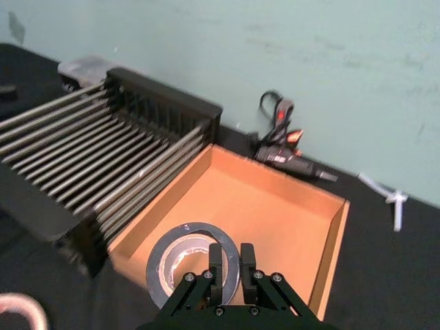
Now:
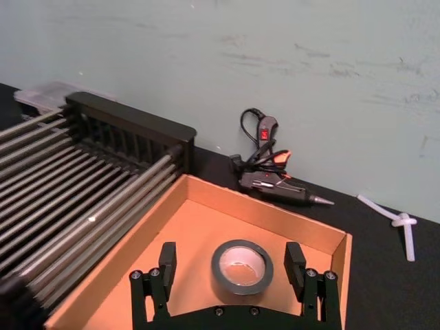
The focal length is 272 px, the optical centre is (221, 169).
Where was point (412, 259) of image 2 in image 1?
[398, 230]
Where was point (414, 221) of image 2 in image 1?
[405, 199]
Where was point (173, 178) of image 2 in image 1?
[201, 147]
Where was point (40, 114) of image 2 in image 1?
[81, 87]
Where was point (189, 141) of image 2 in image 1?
[216, 116]
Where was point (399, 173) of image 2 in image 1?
[397, 156]
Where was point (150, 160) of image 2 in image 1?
[179, 131]
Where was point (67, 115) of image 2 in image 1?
[107, 88]
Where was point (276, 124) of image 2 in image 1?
[291, 107]
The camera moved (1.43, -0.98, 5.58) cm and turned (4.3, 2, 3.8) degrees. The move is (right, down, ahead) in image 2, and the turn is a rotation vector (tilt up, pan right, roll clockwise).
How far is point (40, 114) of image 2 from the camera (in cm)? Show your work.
Same point in image 1: (81, 87)
Lens distortion: small
Corrected for the turn = (81, 87) rotated by (-4.3, -2, -3.8) degrees = (67, 117)
Disparity in x = 67 - 40 = 27 px
Pixels from centre = 67 - 221 = -154 px
Depth = (focal length · move right - pixels from centre · move ahead) / disparity = (272 · 1.43 - (-154) · 5.58) / 27 = (388.96 - (-859.32)) / 27 = 1248.28 / 27 = 46.2 cm
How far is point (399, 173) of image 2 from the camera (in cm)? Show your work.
Same point in image 1: (397, 156)
Lens distortion: small
Corrected for the turn = (397, 156) rotated by (-4.3, -2, -3.8) degrees = (383, 165)
Disparity in x = 383 - 399 = -16 px
Pixels from centre = 383 - 221 = 162 px
Depth = (focal length · move right - pixels from centre · move ahead) / disparity = (272 · 1.43 - 162 · 5.58) / (-16) = (388.96 - 903.96) / (-16) = -515 / (-16) = 32.2 cm
